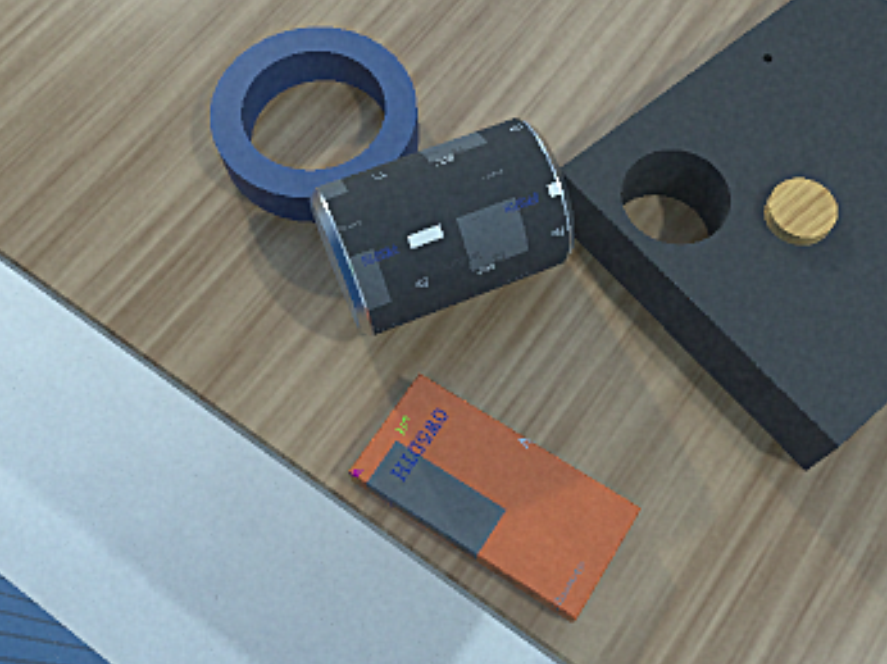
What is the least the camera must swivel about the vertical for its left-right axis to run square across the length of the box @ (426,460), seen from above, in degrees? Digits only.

53

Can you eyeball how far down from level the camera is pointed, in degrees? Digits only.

66

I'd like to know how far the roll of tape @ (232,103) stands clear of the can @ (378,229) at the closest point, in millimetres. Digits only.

10

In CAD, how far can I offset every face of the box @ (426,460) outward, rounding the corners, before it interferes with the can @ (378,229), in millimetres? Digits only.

25

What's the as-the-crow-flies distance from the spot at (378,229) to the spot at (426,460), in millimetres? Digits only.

107

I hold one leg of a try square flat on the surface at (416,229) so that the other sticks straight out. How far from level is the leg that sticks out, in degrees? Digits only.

65

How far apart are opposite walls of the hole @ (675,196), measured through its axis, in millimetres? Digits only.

54

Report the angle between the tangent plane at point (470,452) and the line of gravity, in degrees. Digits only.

90

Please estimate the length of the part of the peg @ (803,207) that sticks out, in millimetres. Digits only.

8

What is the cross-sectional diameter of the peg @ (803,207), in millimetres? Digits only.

33

